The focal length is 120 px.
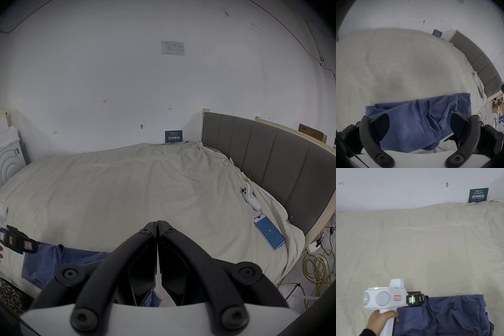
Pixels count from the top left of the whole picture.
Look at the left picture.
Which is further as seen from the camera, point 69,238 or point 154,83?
point 154,83

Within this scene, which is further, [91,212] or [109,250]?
[91,212]

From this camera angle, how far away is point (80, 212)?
0.40 metres

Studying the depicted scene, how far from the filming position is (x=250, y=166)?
0.56 meters

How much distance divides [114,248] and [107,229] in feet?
0.25

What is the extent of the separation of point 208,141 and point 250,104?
35.00 inches

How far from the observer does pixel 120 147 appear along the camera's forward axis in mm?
1124

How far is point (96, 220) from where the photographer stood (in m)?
0.38

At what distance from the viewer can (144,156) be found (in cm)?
86.7

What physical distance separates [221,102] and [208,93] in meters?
0.18

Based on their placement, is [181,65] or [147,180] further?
[181,65]

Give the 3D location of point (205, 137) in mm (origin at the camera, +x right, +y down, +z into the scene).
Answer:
(341, -279, 1086)

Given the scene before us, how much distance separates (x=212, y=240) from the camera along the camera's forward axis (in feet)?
1.06

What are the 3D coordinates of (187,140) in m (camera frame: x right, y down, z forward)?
(0.191, -0.267, 1.208)

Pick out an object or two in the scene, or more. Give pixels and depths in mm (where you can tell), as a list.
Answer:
- phone (269, 234)
- grey headboard (267, 164): 442 mm
- white controller (251, 196): 431 mm
- shirt (76, 256): 237 mm

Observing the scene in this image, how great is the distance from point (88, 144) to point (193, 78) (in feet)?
4.08

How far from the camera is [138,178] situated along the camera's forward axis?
623 mm

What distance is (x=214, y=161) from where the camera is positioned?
2.470ft
